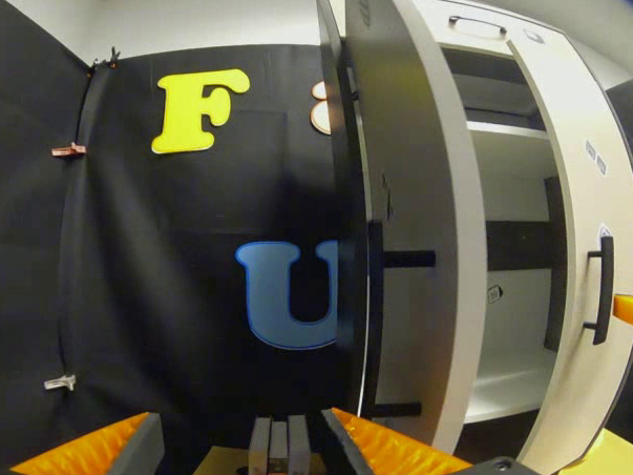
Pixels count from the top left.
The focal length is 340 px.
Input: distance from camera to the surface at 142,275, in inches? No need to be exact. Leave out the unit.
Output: 31
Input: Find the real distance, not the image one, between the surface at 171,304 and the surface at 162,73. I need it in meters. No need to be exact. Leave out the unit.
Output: 0.83
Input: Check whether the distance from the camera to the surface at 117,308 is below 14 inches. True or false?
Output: False.
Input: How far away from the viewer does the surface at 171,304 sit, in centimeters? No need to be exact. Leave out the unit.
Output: 79
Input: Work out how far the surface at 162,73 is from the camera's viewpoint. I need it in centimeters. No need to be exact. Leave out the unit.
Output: 89
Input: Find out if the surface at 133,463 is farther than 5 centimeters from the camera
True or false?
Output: True.
